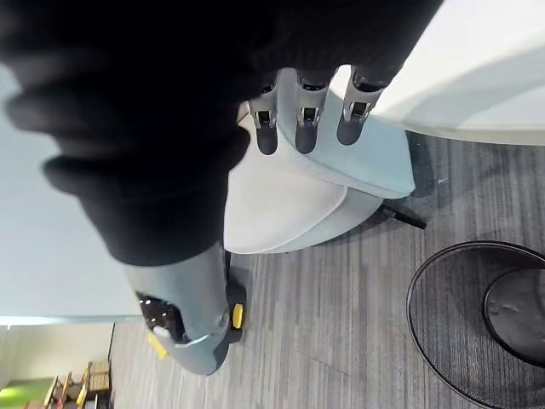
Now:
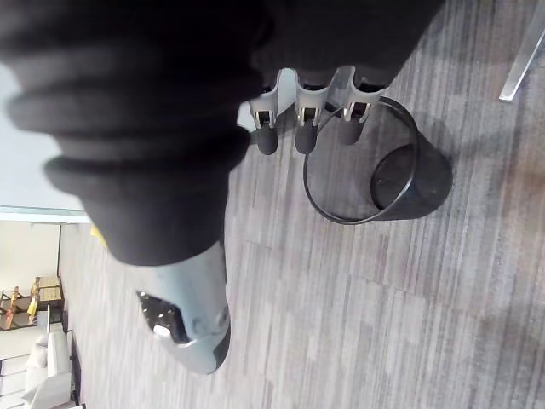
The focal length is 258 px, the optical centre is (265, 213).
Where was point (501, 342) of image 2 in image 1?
out of view
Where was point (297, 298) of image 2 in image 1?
out of view
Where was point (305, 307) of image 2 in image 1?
out of view
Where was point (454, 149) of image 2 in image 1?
out of view
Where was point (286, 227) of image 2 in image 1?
[369, 354]
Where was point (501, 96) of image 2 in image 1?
out of view
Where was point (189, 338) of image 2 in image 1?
on the gripper
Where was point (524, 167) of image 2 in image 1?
out of view
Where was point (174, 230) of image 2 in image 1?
on the gripper
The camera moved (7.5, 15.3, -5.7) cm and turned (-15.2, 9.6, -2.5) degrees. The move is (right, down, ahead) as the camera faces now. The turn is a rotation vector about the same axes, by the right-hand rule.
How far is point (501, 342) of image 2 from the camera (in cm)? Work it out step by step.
Same point in image 1: out of view, so can't triangulate
Estimated depth: about 47.8 cm
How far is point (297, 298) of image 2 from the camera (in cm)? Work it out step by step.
Same point in image 1: out of view, so can't triangulate
Estimated depth: about 85.6 cm
